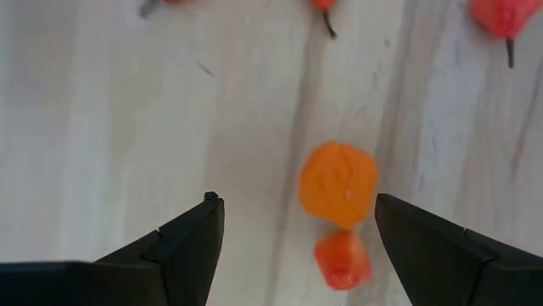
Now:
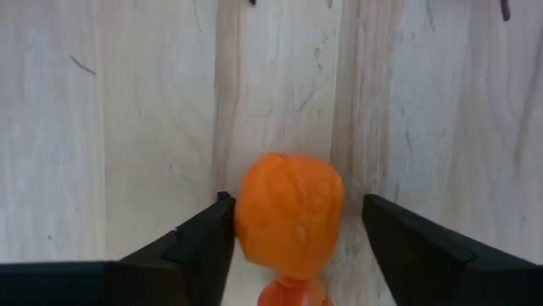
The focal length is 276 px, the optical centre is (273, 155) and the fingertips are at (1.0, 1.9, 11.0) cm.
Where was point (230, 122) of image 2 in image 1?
[306, 120]
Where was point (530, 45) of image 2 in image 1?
[528, 86]
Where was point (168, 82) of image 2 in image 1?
[265, 87]
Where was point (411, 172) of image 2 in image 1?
[435, 166]
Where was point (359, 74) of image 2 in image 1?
[403, 94]
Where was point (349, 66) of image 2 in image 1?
[397, 88]
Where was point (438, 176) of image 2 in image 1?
[454, 172]
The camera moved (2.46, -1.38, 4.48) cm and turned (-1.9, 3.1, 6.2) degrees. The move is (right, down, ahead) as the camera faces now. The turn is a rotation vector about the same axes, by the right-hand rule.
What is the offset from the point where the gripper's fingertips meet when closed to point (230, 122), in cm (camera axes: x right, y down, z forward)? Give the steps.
In image 1: (306, 120)
Lens distortion: small
With the camera's turn undone = (306, 120) rotated by (1.9, -3.1, -6.2) degrees = (287, 108)
Disparity in x = 287 - 230 = 57 px
Pixels from centre = 287 - 273 = 14 px
Depth = (focal length * move right - pixels from centre * move ahead) / disparity = (276 * 2.46 - 14 * 4.48) / 57 = (678.96 - 62.72) / 57 = 616.24 / 57 = 10.8 cm
Right of the camera = (x - centre x) * depth / focal length = (230 - 273) * 10.8 / 276 = -1.7 cm
Down from the camera = (y - centre y) * depth / focal length = (122 - 155) * 10.8 / 276 = -1.3 cm
Offset = (right, down, depth) - fingertips = (-1.7, -1.3, 10.8) - (1.0, 1.9, 11.0) = (-2.7, -3.2, -0.2) cm
Between the fingers? no
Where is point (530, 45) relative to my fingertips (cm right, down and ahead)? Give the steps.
In image 1: (528, 86)
Lens distortion: small
With the camera's turn undone = (528, 86) rotated by (1.9, -3.1, -6.2) degrees = (495, 54)
Disparity in x = 495 - 530 = -35 px
Pixels from centre = 495 - 273 = 222 px
Depth = (focal length * move right - pixels from centre * move ahead) / disparity = (276 * 2.46 - 222 * 4.48) / (-35) = (678.96 - 994.56) / (-35) = -315.6 / (-35) = 9.0 cm
Right of the camera = (x - centre x) * depth / focal length = (530 - 273) * 9.0 / 276 = 8.4 cm
Down from the camera = (y - centre y) * depth / focal length = (45 - 155) * 9.0 / 276 = -3.6 cm
Offset = (right, down, depth) - fingertips = (8.4, -3.6, 9.0) - (1.0, 1.9, 11.0) = (7.4, -5.5, -2.0) cm
Between the fingers? no
